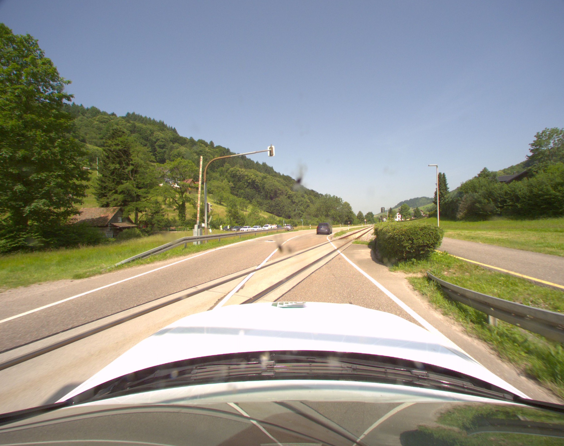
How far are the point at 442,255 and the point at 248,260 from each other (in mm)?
6796

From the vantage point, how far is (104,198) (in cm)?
4303

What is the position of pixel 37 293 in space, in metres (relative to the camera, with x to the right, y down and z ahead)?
(-5.47, 1.55, 4.64)

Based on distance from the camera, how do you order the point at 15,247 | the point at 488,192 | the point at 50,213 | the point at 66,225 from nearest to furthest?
the point at 15,247
the point at 50,213
the point at 66,225
the point at 488,192

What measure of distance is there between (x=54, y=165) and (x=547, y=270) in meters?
30.7

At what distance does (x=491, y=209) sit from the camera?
54.7m

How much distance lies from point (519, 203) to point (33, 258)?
77728mm

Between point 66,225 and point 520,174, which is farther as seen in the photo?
point 520,174

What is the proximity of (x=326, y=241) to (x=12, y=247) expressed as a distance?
25.7m

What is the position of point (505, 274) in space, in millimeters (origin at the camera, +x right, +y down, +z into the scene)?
(4917, 1161, 4735)

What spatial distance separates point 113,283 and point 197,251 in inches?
203

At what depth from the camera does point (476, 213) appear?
193 ft

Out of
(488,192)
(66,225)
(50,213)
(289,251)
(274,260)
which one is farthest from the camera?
(488,192)

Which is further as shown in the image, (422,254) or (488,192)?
(488,192)

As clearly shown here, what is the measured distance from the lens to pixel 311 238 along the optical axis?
20.0m

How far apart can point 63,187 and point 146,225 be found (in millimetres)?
37183

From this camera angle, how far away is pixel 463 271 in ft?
17.3

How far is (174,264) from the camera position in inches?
300

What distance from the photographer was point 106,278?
229 inches

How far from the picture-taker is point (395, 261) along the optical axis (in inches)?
282

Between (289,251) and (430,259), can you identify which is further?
(289,251)

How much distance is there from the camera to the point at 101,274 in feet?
20.6

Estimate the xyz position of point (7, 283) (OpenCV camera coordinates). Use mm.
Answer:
(-7613, 1666, 5775)
